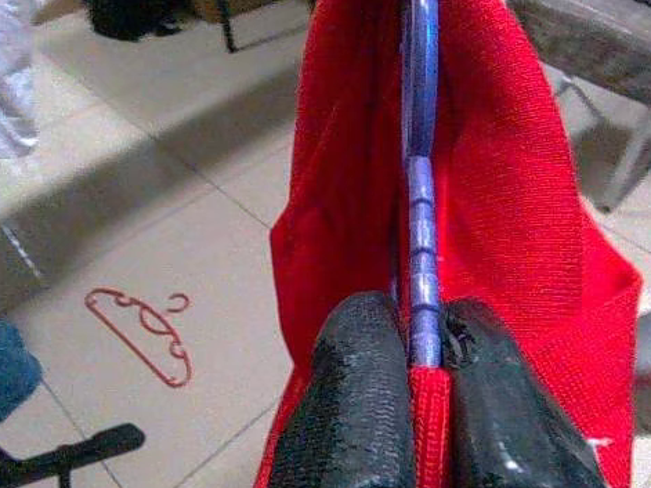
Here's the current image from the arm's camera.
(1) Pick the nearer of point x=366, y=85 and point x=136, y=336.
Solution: Should be point x=366, y=85.
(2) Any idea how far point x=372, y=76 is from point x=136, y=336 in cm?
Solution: Around 100.3 cm, point to point.
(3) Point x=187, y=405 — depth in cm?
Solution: It's 95.9 cm away.
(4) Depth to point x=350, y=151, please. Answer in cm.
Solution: Maybe 14.2 cm.
